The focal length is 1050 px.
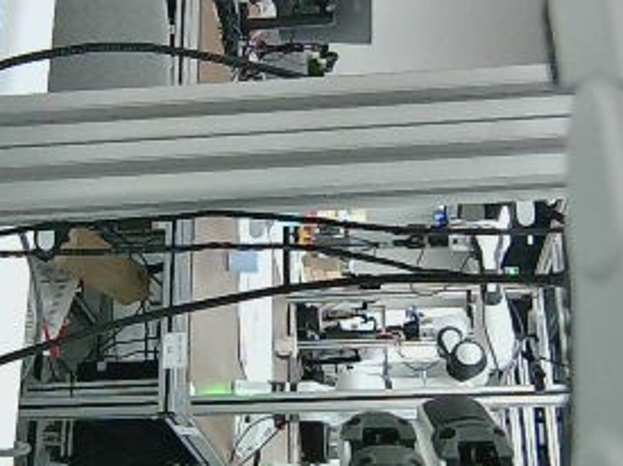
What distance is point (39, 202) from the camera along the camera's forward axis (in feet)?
1.719

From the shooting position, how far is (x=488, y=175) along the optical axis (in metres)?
0.509

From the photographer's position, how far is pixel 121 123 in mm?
527

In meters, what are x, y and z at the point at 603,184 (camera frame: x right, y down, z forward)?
(0.021, -0.003, 0.075)

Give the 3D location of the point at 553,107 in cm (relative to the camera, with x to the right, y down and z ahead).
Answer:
(11.7, -6.1, 51.4)

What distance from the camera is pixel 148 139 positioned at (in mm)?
522

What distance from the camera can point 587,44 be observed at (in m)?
0.079

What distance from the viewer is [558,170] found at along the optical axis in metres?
0.511

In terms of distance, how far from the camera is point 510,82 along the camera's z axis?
0.519 meters

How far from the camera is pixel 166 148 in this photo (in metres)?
0.519

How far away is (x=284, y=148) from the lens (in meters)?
0.513
